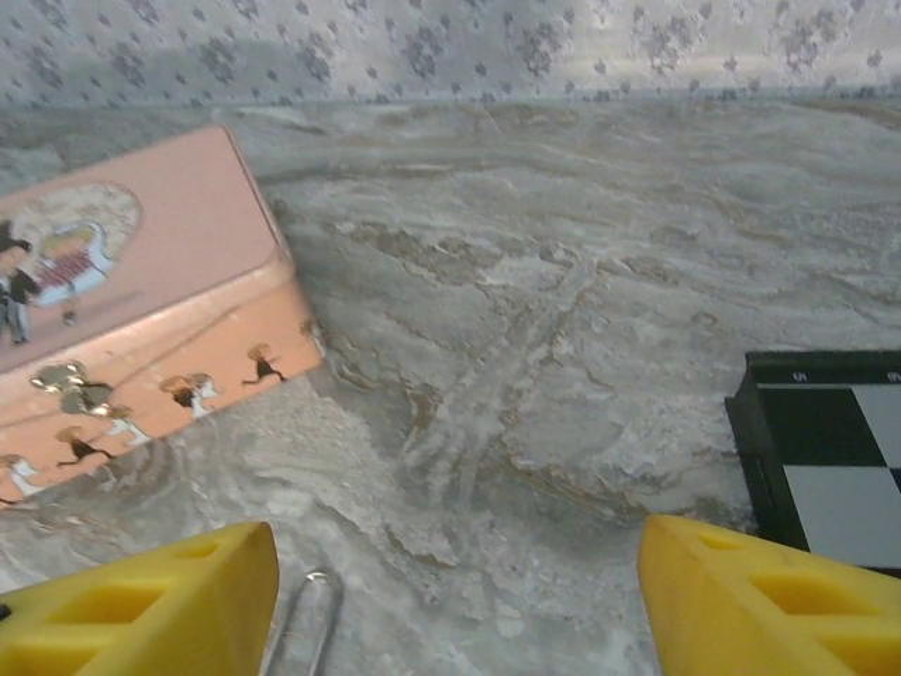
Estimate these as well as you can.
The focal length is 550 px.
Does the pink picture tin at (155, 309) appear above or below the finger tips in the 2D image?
In the 2D image, the pink picture tin at (155, 309) is above the finger tips.
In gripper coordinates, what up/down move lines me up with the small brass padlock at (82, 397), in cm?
The up/down move of the end effector in its own frame that lines it up with the small brass padlock at (82, 397) is 7.1 cm down.
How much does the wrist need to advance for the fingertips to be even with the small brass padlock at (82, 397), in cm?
Along the tool axis, the small brass padlock at (82, 397) sits beyond the tool tip by 16.6 cm.
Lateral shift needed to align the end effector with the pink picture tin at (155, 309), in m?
Lining my fingers up with the pink picture tin at (155, 309) takes a sideways move of 0.145 m to the left.
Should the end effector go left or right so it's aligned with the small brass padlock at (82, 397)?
Relative to the end effector, the small brass padlock at (82, 397) falls on the left.
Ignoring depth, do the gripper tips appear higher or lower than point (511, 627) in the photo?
The gripper tips are higher in the photo.
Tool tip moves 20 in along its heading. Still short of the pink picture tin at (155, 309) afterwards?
Nope.
